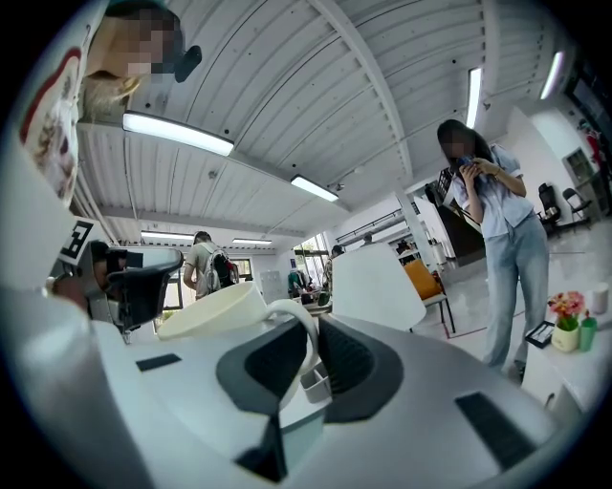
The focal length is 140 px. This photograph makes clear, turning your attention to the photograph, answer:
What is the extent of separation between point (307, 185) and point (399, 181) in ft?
8.764

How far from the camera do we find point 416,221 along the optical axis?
9.369 feet

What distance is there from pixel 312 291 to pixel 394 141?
5.430m

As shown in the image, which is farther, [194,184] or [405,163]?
[405,163]

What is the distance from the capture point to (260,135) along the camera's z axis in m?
1.588

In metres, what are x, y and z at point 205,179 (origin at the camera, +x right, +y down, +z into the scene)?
(-1.755, -1.064, 1.931)

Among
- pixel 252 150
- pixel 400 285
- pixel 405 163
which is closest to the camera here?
pixel 400 285

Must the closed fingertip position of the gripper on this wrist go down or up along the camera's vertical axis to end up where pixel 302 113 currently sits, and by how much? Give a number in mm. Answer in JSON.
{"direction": "up", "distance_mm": 1701}

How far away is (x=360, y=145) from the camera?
2.125 m

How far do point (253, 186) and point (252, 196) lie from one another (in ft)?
0.943

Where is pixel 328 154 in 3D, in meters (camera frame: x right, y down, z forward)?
(0.296, -1.522, 2.203)

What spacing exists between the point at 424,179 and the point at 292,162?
3.265 metres

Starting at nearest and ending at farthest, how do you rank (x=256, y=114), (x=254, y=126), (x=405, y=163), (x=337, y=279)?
(x=337, y=279) < (x=256, y=114) < (x=254, y=126) < (x=405, y=163)

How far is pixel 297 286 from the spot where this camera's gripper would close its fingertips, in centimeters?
551.6

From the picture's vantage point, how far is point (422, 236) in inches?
106.91

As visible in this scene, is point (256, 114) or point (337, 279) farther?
point (256, 114)

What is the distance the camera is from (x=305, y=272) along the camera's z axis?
544.0 centimetres

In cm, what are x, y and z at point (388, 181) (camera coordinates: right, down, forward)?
(205.6, -162.7, 335.2)

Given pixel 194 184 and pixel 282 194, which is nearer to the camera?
pixel 194 184

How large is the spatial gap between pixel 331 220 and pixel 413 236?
8.374 ft

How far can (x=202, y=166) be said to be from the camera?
1.702m

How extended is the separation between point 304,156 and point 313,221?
254.8cm

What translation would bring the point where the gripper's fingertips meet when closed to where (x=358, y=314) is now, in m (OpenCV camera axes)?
(0.097, 0.084, 0.142)

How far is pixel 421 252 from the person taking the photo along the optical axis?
8.613 feet

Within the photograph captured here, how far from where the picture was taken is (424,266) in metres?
1.495

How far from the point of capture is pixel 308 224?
4.755m

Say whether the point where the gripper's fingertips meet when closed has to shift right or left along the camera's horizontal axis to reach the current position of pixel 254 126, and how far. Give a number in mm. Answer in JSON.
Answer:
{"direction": "left", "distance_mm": 708}
